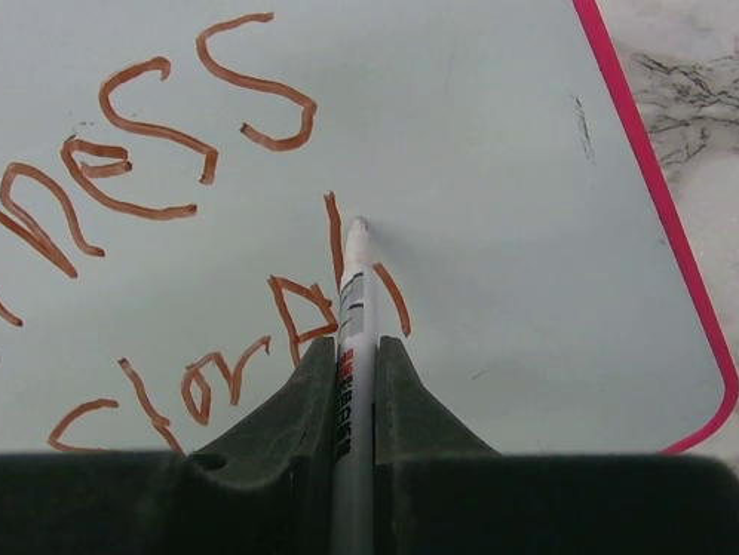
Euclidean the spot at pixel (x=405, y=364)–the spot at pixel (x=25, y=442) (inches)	6.6
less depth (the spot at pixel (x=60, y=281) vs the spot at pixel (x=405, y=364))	spot at pixel (x=405, y=364)
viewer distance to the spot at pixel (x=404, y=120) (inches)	7.0
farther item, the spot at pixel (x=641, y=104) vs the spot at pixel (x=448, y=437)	spot at pixel (x=641, y=104)
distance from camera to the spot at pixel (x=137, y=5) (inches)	6.3
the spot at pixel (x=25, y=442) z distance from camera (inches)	8.5
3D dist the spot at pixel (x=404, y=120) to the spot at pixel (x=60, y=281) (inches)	4.8
